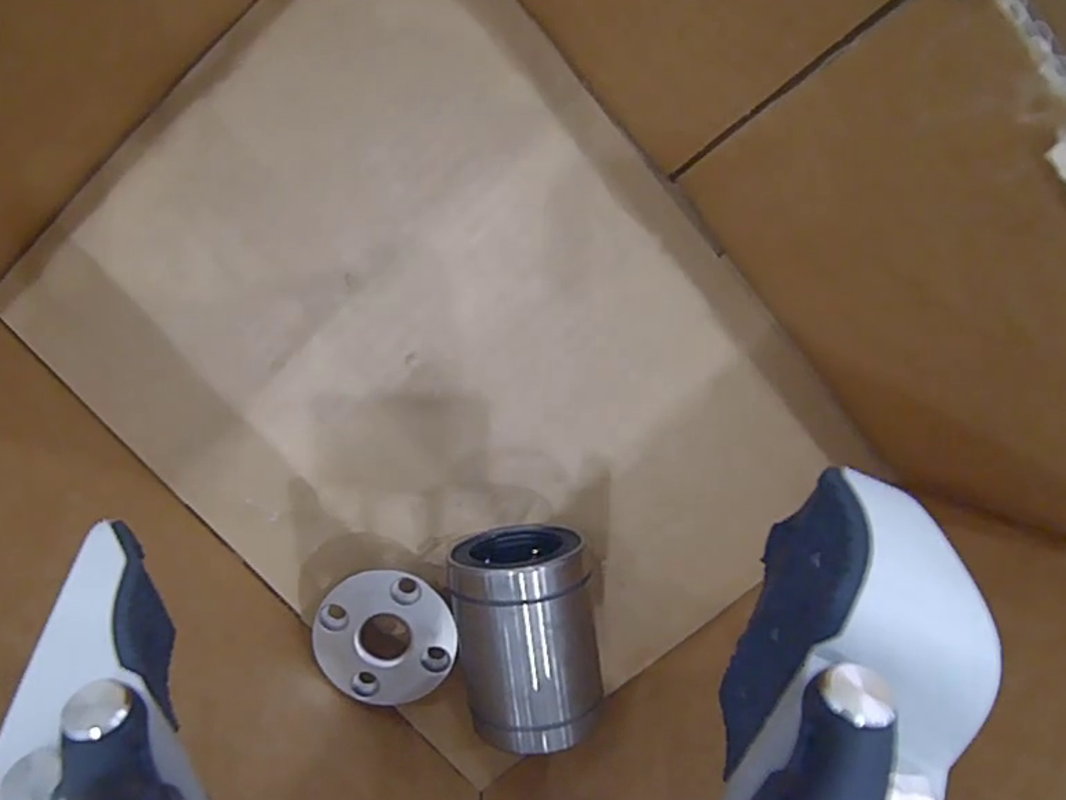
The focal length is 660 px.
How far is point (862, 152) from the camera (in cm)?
14.0
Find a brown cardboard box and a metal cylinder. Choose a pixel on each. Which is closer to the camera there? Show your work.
Brown cardboard box: at (364, 292), depth ≈ 24.5 cm
Metal cylinder: at (524, 601), depth ≈ 21.8 cm
Compare the depths: 21.8 < 24.5
Closer to the camera: metal cylinder
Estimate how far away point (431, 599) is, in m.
0.247
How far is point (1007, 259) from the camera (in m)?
0.126
